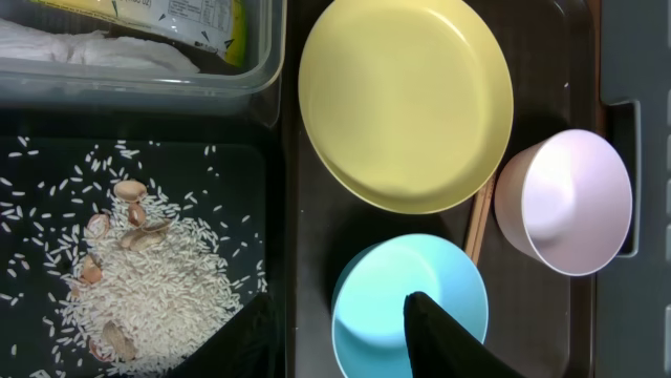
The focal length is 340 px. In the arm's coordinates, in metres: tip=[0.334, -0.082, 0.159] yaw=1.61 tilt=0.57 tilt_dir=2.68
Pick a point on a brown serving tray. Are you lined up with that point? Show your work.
Brown serving tray: pixel (305, 242)
Spot straight below the gripper: (270, 243)
Offset right in the image ≈ 0.027 m
Offset up in the image ≈ 0.000 m
Image right, in the arm's axes = (cos(yaw), sin(yaw)) = (cos(1.61), sin(1.61)) = (-0.039, 0.999)
Image up, in the arm's axes = (-sin(yaw), cos(yaw)) = (-0.999, -0.039)
Move = offset right × image right + offset up × image up = 0.027 × (-0.039, 0.999) + 0.000 × (-0.999, -0.039) = (-0.001, 0.027) m
Target = tip + move = (0.334, -0.082) + (-0.001, 0.027) = (0.333, -0.055) m
Distance to move = √((-0.001)² + 0.027²) = 0.027 m
Lined up (within 0.02 m)? 0.027 ≥ 0.02, so no
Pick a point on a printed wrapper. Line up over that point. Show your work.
Printed wrapper: pixel (179, 16)
Spot straight below the gripper: (270, 243)
Offset right in the image ≈ -0.064 m
Offset up in the image ≈ 0.152 m
Image right, in the arm's axes = (cos(yaw), sin(yaw)) = (cos(1.61), sin(1.61)) = (-0.039, 0.999)
Image up, in the arm's axes = (-sin(yaw), cos(yaw)) = (-0.999, -0.039)
Move = offset right × image right + offset up × image up = -0.064 × (-0.039, 0.999) + 0.152 × (-0.999, -0.039) = (-0.149, -0.070) m
Target = tip + move = (0.334, -0.082) + (-0.149, -0.070) = (0.185, -0.152) m
Distance to move = √((-0.149)² + (-0.070)²) = 0.165 m
Lined up before the move (within 0.02 m)? 0.165 ≥ 0.02, so no
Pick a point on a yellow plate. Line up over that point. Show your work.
Yellow plate: pixel (404, 100)
Spot straight below the gripper: (270, 243)
Offset right in the image ≈ 0.108 m
Offset up in the image ≈ 0.117 m
Image right, in the arm's axes = (cos(yaw), sin(yaw)) = (cos(1.61), sin(1.61)) = (-0.039, 0.999)
Image up, in the arm's axes = (-sin(yaw), cos(yaw)) = (-0.999, -0.039)
Move = offset right × image right + offset up × image up = 0.108 × (-0.039, 0.999) + 0.117 × (-0.999, -0.039) = (-0.121, 0.103) m
Target = tip + move = (0.334, -0.082) + (-0.121, 0.103) = (0.213, 0.021) m
Distance to move = √((-0.121)² + 0.103²) = 0.159 m
Lined up before the move (within 0.02 m)? 0.159 ≥ 0.02, so no
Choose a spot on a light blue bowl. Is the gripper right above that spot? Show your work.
Light blue bowl: pixel (388, 284)
Spot straight below the gripper: (270, 243)
Offset right in the image ≈ 0.096 m
Offset up in the image ≈ -0.035 m
Image right, in the arm's axes = (cos(yaw), sin(yaw)) = (cos(1.61), sin(1.61)) = (-0.039, 0.999)
Image up, in the arm's axes = (-sin(yaw), cos(yaw)) = (-0.999, -0.039)
Move = offset right × image right + offset up × image up = 0.096 × (-0.039, 0.999) + (-0.035) × (-0.999, -0.039) = (0.031, 0.097) m
Target = tip + move = (0.334, -0.082) + (0.031, 0.097) = (0.365, 0.015) m
Distance to move = √(0.031² + 0.097²) = 0.102 m
Lined up (within 0.02 m)? 0.102 ≥ 0.02, so no
